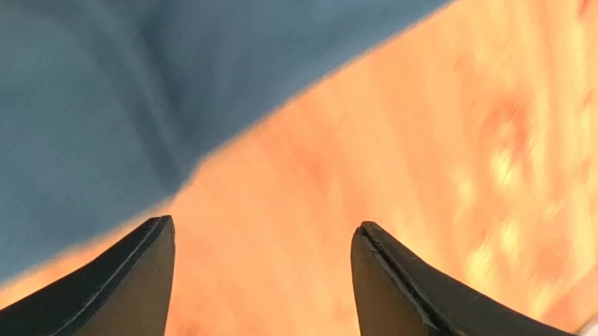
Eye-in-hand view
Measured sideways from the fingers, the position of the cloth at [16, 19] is 6.8 cm to the left.
